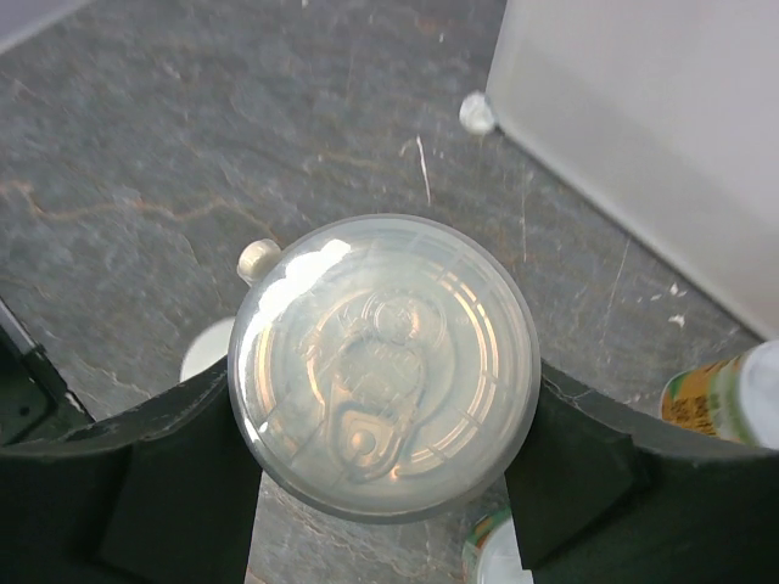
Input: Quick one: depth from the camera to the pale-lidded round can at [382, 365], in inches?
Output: 3.9 in
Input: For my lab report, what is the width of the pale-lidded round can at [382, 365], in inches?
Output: 2.7 in
